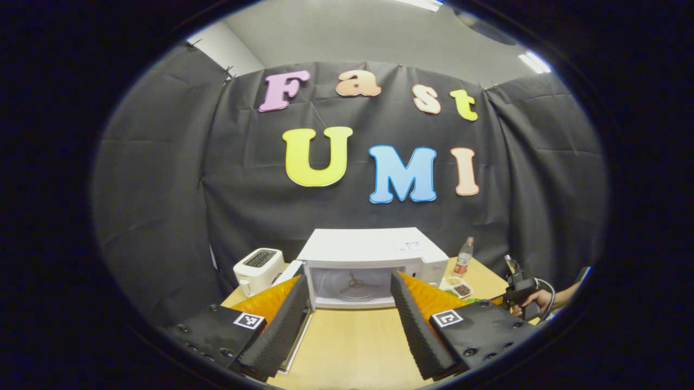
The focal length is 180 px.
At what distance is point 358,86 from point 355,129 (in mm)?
326

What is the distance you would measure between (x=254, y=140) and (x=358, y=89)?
2.185 feet

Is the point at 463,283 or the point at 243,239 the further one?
the point at 243,239

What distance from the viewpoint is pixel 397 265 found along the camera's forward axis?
0.44 meters

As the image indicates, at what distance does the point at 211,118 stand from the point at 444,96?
149.3 centimetres

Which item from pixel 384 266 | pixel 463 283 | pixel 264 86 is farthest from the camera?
pixel 264 86

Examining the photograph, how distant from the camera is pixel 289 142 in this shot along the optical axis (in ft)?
2.64

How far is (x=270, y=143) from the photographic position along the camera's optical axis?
802 millimetres

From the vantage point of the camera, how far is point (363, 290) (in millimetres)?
572

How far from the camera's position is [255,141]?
0.79 m

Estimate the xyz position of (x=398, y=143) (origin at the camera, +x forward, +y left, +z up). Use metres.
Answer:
(0.839, -0.272, 0.326)

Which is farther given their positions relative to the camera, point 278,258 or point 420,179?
point 420,179

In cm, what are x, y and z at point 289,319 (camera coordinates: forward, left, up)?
(8.1, 3.7, -8.9)

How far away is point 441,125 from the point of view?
2.727 ft

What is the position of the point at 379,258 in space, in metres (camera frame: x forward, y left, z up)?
(0.444, -0.089, -0.186)

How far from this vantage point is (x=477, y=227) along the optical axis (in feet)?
2.75

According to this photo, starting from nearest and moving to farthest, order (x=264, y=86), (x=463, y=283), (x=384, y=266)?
(x=384, y=266) → (x=463, y=283) → (x=264, y=86)

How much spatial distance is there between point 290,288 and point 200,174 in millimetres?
1024

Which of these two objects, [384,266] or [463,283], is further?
[463,283]

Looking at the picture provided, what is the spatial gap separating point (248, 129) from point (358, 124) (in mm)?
614

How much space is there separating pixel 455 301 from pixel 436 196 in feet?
2.94

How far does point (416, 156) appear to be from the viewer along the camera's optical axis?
846mm

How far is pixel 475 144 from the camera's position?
83.7 centimetres
